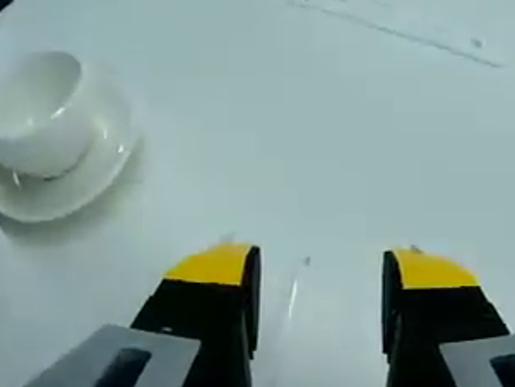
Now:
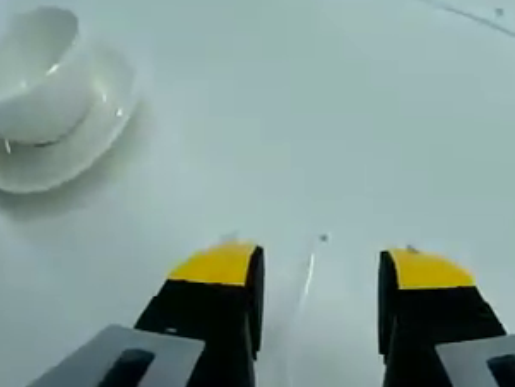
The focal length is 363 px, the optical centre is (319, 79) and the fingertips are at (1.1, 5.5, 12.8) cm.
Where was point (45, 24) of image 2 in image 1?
[51, 67]
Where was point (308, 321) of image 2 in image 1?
[295, 339]
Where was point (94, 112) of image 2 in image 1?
[96, 148]
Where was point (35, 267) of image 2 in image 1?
[42, 291]
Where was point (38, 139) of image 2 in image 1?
[44, 172]
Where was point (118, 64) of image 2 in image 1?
[117, 101]
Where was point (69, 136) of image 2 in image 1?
[72, 170]
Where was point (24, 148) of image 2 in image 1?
[34, 181]
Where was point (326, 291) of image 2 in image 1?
[312, 312]
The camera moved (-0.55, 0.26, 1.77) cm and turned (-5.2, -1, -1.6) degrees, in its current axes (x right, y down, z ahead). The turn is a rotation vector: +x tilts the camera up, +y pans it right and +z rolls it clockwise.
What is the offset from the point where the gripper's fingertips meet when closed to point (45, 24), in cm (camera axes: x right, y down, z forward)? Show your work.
Match in image 1: (51, 67)
Lens distortion: too large to triangulate
Estimated depth: about 20.4 cm
Right of the camera: about -19.8 cm
Down from the camera: about -3.9 cm
From the fingertips = (right, down, depth) - fingertips = (-19.8, -3.9, 20.4) - (1.1, 5.5, 12.8) = (-20.9, -9.4, 7.6) cm
Between the fingers? no
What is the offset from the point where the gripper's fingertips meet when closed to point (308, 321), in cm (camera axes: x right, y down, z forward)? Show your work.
Match in image 1: (295, 339)
Lens distortion: too large to triangulate
Estimated depth: about 14.6 cm
Right of the camera: about -0.5 cm
Down from the camera: about 11.6 cm
From the fingertips = (right, down, depth) - fingertips = (-0.5, 11.6, 14.6) - (1.1, 5.5, 12.8) = (-1.6, 6.1, 1.8) cm
Between the fingers? no
